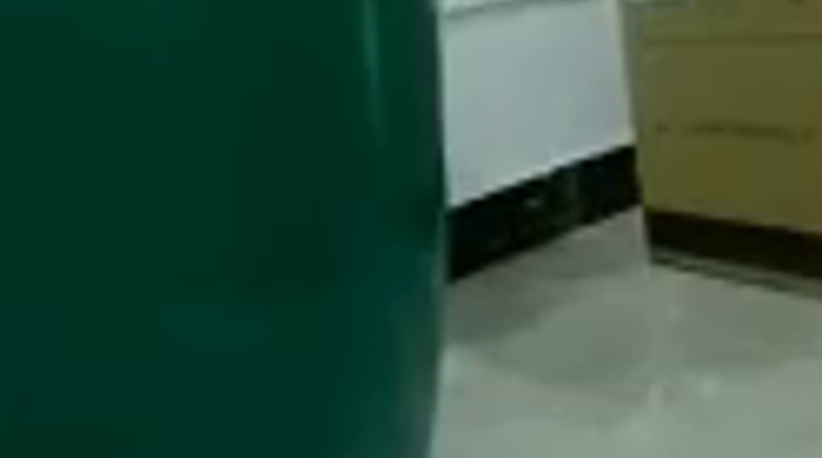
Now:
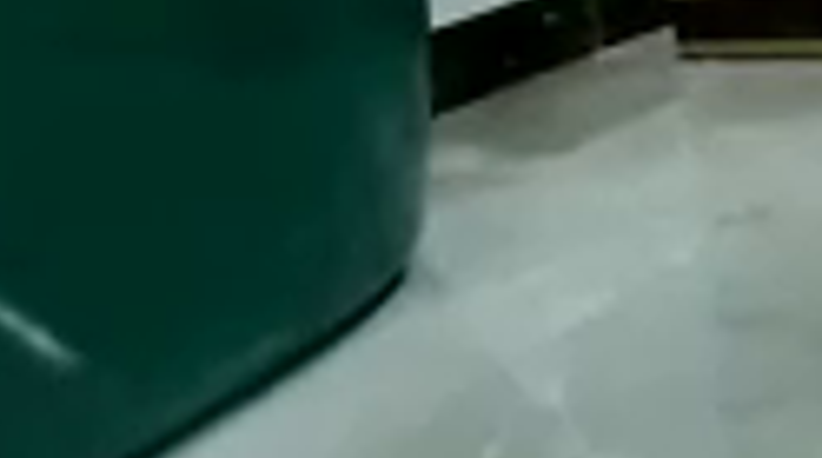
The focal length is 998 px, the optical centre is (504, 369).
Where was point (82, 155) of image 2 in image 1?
out of view
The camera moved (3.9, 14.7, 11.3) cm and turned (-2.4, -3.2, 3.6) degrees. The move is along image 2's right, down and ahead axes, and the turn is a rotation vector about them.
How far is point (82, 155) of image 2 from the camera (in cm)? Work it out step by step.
Match in image 1: out of view, so can't triangulate
Estimated depth ≈ 40.2 cm
